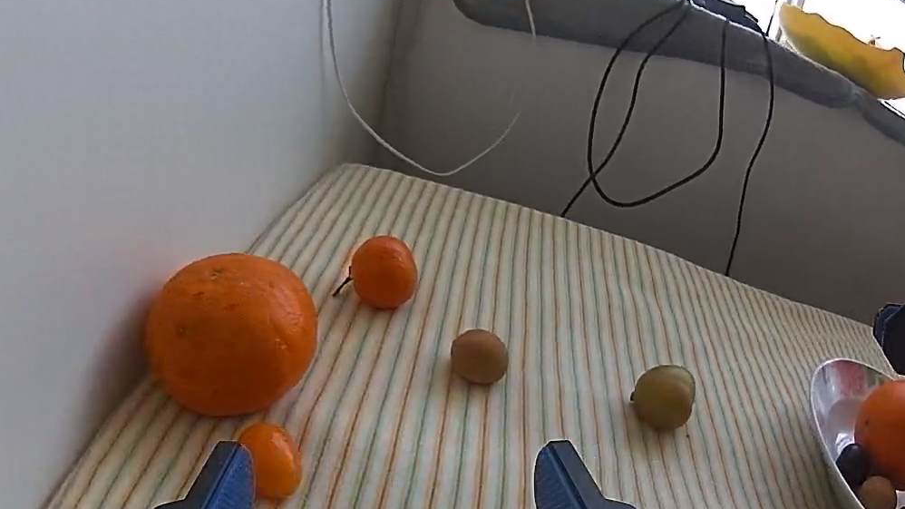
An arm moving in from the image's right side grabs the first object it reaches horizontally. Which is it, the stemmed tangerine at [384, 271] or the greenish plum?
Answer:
the greenish plum
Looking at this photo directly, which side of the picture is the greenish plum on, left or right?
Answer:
right
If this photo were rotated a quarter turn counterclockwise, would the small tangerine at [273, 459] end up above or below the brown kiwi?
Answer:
below
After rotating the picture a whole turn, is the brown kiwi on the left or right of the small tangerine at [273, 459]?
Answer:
right
